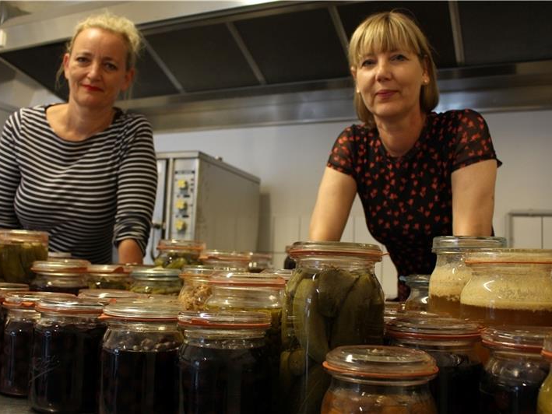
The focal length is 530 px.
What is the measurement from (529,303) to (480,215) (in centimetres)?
60

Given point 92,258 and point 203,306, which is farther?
point 92,258

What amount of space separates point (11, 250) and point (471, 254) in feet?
2.65

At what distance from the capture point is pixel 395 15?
125cm

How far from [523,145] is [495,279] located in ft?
6.99

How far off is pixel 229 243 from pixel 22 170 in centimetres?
139

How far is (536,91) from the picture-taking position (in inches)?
93.0

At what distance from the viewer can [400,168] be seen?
134 cm

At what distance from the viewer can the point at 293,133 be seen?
9.62ft

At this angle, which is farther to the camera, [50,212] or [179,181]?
[179,181]

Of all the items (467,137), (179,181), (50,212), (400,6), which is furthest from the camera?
(179,181)

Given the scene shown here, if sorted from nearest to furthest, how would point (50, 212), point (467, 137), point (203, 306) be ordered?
1. point (203, 306)
2. point (467, 137)
3. point (50, 212)

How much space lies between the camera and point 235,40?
2.37 m

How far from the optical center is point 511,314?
0.54m

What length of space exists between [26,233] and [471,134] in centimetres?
97

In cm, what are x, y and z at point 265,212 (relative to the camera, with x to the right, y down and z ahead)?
(-6, 3, 300)

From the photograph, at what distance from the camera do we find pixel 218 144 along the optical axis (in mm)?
3129

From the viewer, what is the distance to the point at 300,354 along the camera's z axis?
52cm

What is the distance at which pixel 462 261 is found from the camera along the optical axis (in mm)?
644

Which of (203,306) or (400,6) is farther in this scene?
(400,6)

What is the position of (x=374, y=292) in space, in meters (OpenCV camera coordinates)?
(0.10, 0.08, 0.53)

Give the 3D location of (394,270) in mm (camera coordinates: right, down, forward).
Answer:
(581, 312, 2600)

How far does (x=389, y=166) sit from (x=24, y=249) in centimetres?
86
